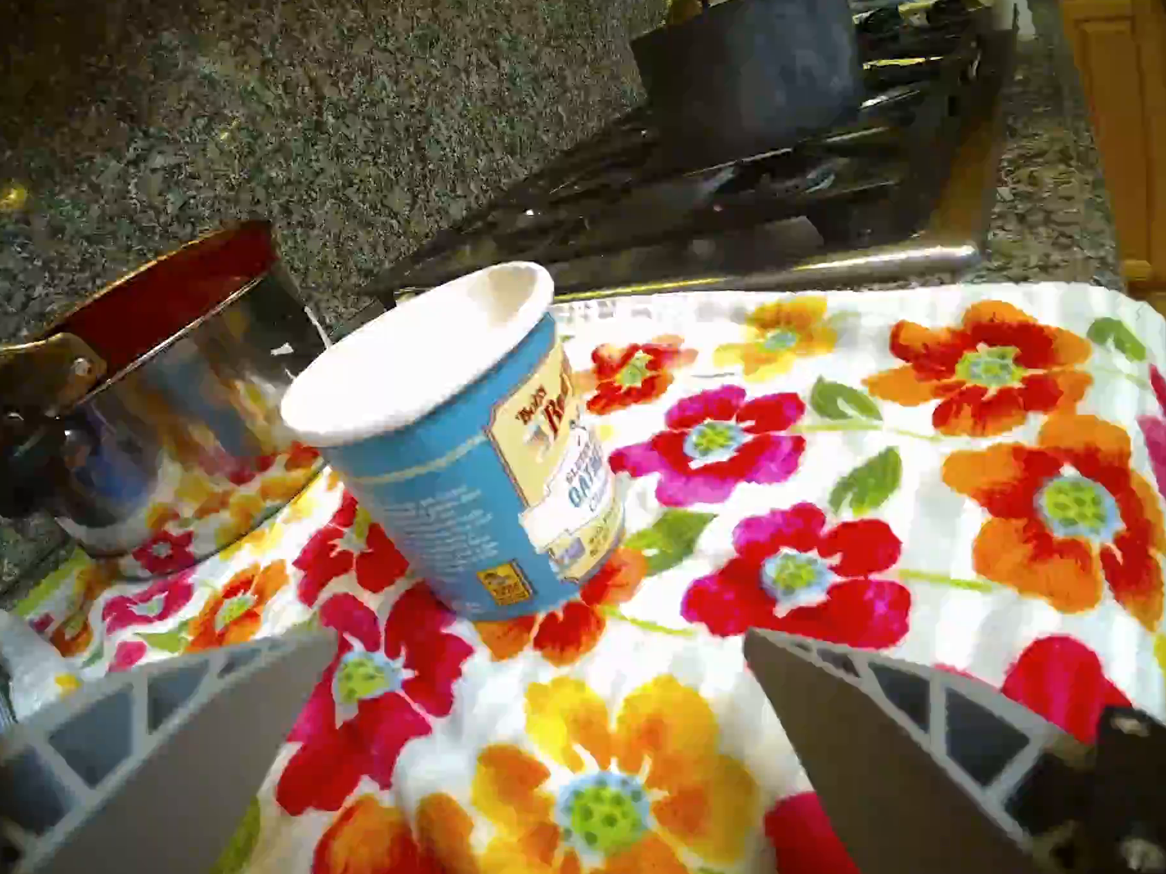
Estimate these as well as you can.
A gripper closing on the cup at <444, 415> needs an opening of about 6.7 cm.
